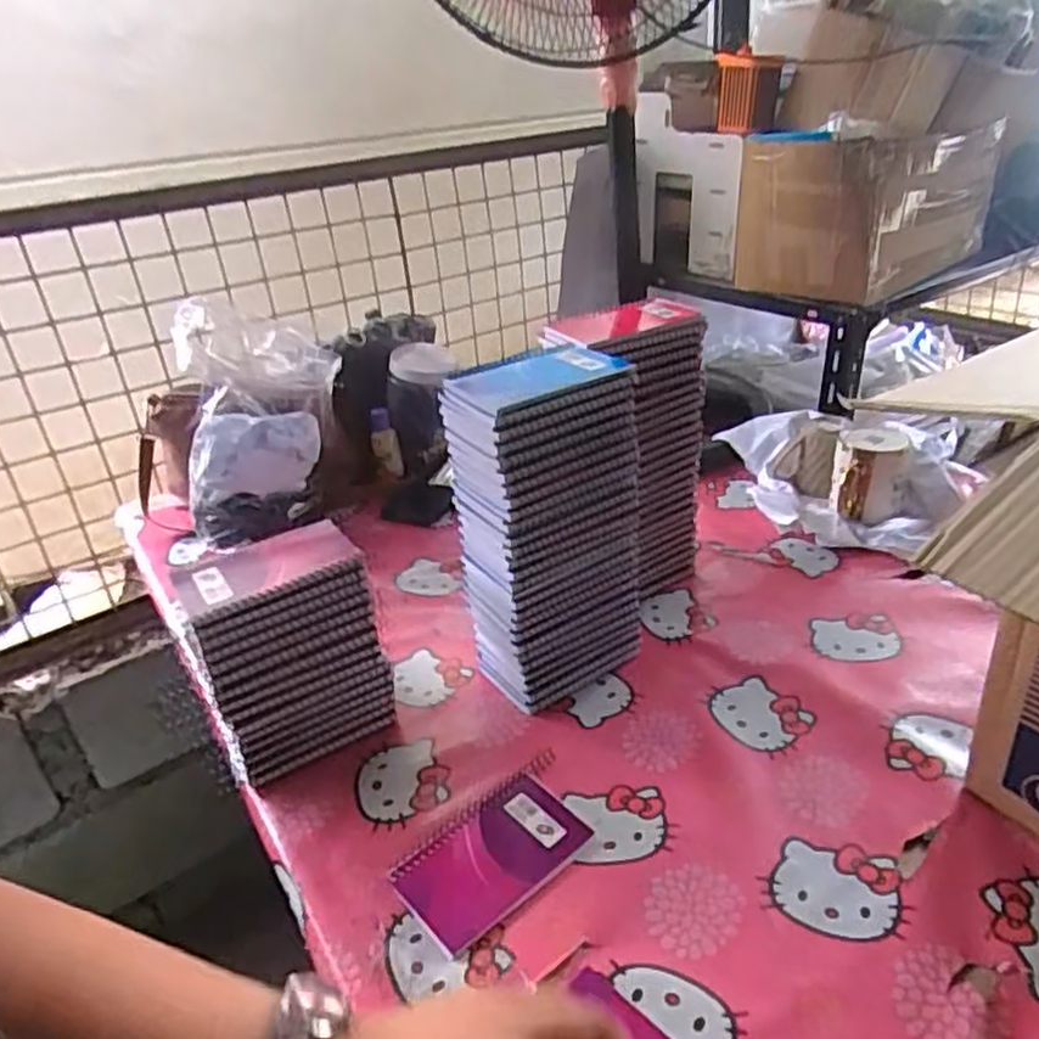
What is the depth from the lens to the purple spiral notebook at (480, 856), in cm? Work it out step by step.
Edges: (417, 919), (559, 800)
Real span across the view ≈ 13.5 cm
Apparent span = sqrt((559 - 417)^2 + (919 - 800)^2) = 185 px
Focal length ≈ 790 px
Distance = focal length * real span / apparent span = 790 * 13.5 / 185 = 57.6 cm
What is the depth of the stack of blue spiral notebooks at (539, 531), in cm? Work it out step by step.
Edges: (536, 351), (550, 706)
Real span across the view ≈ 31.2 cm
Apparent span = sqrt((550 - 536)^2 + (706 - 351)^2) = 355 px
Distance = focal length * real span / apparent span = 790 * 31.2 / 355 = 69.4 cm
